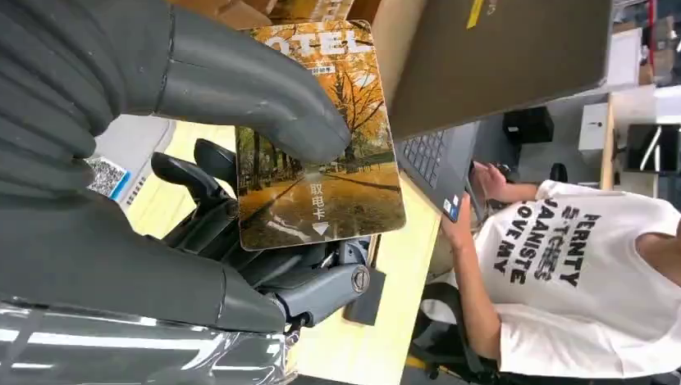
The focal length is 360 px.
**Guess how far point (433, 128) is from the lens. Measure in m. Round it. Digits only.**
0.40

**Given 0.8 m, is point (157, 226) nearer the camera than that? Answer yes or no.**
yes

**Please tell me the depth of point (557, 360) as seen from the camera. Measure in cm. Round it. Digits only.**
72

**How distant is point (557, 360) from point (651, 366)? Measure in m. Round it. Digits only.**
0.15

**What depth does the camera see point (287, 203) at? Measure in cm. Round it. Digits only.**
12

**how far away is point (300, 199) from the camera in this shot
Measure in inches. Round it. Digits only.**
5

